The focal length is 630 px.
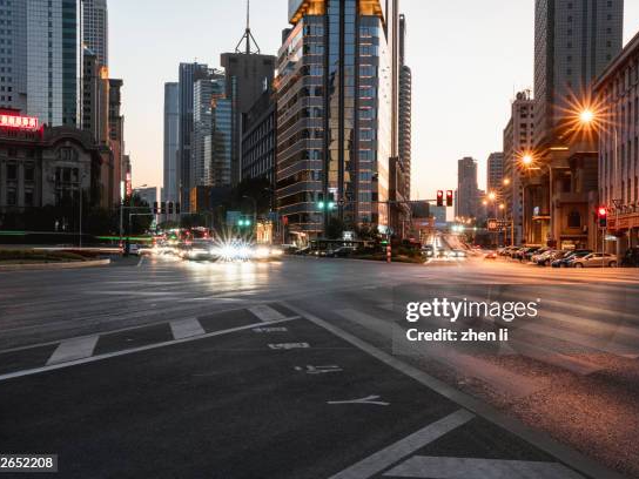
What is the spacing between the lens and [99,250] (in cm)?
7171

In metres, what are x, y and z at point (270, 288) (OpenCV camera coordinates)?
(-1.78, 1.78, 22.92)

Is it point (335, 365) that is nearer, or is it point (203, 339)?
point (335, 365)

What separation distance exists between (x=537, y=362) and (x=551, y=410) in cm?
266

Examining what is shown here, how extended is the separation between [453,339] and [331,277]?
18.9 metres

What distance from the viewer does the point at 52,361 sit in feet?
30.3

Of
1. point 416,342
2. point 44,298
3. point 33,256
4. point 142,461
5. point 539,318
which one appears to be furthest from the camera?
point 33,256

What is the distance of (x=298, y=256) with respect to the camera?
249ft

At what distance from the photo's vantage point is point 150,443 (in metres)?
5.37

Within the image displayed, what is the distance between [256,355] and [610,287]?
18.3m

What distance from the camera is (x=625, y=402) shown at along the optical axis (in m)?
6.70

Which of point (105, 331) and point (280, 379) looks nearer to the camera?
point (280, 379)

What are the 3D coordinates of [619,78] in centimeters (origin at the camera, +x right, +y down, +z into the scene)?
(3318, -1785, 6888)

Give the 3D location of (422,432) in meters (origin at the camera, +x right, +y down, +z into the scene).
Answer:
(0.92, 1.72, 5.58)

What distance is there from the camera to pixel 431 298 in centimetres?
1847

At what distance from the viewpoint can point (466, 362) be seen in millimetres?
8965

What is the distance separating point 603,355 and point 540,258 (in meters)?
51.7

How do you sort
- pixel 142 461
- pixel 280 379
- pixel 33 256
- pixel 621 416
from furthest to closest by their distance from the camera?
pixel 33 256 → pixel 280 379 → pixel 621 416 → pixel 142 461

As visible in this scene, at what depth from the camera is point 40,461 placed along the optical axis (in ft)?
16.3

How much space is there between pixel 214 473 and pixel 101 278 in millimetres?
26260

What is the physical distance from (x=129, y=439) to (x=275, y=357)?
400cm

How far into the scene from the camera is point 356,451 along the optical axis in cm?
511

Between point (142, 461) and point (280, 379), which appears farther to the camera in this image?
point (280, 379)
